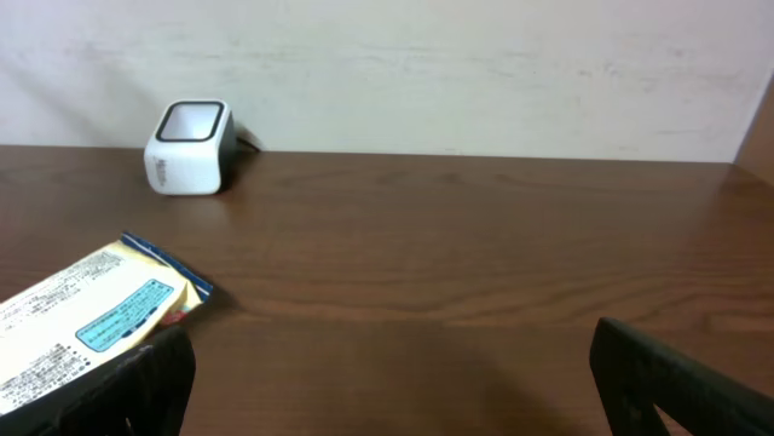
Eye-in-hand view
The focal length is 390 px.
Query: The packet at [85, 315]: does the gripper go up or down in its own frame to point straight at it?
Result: Go down.
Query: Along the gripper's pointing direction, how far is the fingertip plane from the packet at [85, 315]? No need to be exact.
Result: Looks like 141 mm.
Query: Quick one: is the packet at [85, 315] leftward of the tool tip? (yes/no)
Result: yes
